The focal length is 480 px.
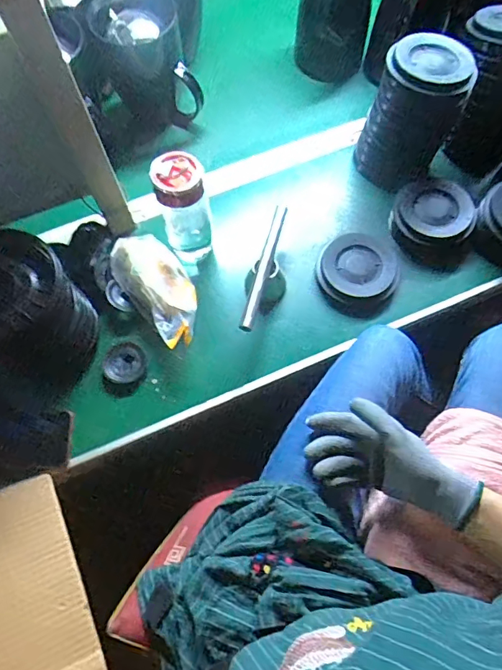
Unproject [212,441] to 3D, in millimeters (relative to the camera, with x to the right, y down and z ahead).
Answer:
(-56, 153, 691)

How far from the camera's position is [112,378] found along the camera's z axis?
675 millimetres

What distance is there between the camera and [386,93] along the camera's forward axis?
0.706 metres

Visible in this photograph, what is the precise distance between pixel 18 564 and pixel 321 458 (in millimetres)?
391

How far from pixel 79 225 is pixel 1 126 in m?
0.214

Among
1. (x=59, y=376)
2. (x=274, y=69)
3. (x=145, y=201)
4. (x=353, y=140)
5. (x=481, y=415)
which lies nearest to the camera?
(x=481, y=415)

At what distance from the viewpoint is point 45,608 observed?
56.6cm

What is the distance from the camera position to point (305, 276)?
75.4 centimetres

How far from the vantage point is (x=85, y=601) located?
22.62 inches

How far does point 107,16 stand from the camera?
715 mm

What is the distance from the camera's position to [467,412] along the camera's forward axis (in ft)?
1.922

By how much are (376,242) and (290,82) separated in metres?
0.495

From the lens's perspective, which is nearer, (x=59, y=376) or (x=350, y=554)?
(x=350, y=554)

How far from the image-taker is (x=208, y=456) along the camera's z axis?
693mm

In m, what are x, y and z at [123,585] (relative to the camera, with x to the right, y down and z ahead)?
(-0.171, 0.335, 0.643)

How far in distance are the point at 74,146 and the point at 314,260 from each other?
37.6cm

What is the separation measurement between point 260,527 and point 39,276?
0.384 m

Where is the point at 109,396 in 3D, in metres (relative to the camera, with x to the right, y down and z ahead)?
(-0.198, 0.087, 0.673)

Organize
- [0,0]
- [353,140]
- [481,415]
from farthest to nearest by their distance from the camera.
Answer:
[353,140] > [481,415] > [0,0]

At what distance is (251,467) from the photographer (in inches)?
27.93

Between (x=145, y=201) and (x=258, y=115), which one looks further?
(x=258, y=115)

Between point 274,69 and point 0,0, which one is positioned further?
point 274,69

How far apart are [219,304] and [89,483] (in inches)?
12.26
